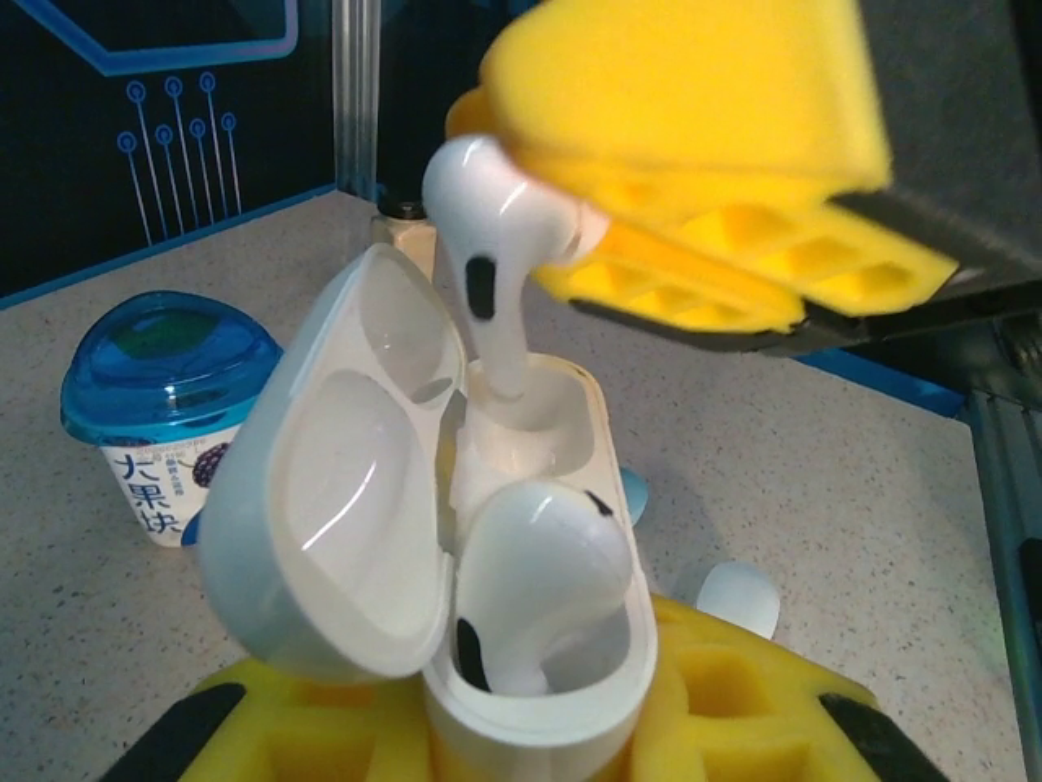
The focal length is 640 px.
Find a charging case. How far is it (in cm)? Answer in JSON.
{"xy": [334, 528], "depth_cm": 5.2}
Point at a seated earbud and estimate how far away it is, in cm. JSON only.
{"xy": [544, 574], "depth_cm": 6.0}
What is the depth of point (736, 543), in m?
0.399
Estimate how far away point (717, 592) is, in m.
0.334
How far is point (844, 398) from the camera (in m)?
0.555
